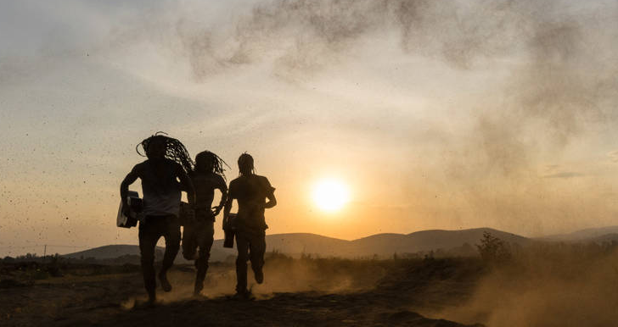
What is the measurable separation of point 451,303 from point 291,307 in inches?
105

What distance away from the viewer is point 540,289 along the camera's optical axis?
30.2 feet

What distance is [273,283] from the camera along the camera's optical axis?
13.0 meters

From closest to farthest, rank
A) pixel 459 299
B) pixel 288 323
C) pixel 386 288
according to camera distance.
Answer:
pixel 288 323 → pixel 459 299 → pixel 386 288

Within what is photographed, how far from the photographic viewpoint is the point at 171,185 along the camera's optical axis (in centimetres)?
877

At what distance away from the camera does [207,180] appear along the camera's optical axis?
9.81 meters

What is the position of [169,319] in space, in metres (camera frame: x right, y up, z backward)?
(-1.63, -1.83, -6.93)

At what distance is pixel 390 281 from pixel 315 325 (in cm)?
676

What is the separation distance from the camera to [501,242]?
15.3 meters

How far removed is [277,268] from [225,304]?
10.1 meters

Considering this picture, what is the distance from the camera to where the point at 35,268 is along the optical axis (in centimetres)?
1915

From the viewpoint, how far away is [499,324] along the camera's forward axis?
713cm

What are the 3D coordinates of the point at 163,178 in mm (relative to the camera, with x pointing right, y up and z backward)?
(-2178, -224, -8754)

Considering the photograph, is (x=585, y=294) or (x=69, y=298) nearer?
(x=585, y=294)

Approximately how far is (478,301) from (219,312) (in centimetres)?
422

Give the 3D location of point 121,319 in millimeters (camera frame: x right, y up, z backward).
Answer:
(-2297, -1918, -7275)

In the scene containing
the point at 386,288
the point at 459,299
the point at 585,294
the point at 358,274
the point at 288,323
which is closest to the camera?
the point at 288,323

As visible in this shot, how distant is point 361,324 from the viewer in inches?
260

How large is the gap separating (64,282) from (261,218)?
19.9ft

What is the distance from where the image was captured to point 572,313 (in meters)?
7.12

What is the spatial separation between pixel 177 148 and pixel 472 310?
5219 mm

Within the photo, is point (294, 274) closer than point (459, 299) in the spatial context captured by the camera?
No

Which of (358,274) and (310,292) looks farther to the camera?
(358,274)
